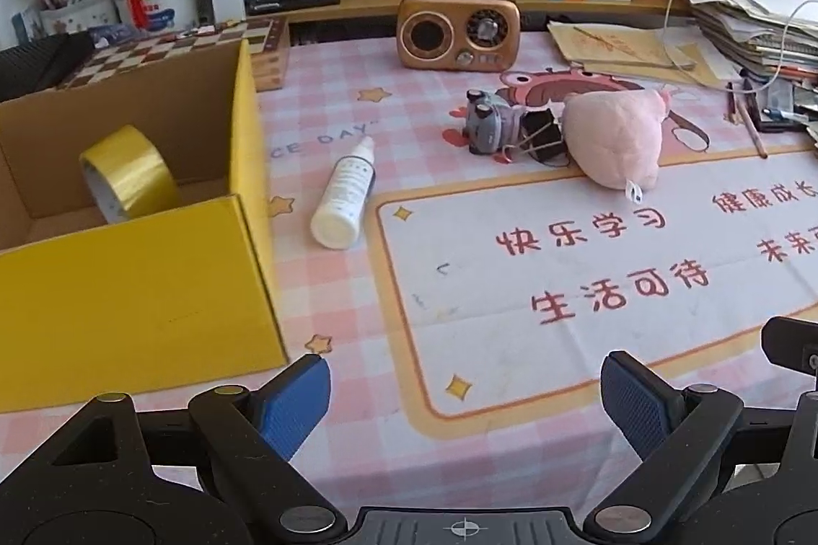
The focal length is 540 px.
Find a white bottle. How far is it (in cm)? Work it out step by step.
Position in the image: (344, 196)
Edge pixels: (325, 188), (367, 197)
Apparent size = sqrt((367 - 325)^2 + (197 - 188)^2) = 43 px
Real size: about 3.0 cm
Depth = focal length * real size / apparent size = 540 * 3.0 / 43 = 37.7 cm
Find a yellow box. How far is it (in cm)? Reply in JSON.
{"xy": [106, 304], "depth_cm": 21.0}
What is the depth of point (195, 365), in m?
0.257
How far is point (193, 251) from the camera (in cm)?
21.4
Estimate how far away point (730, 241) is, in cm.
38.4
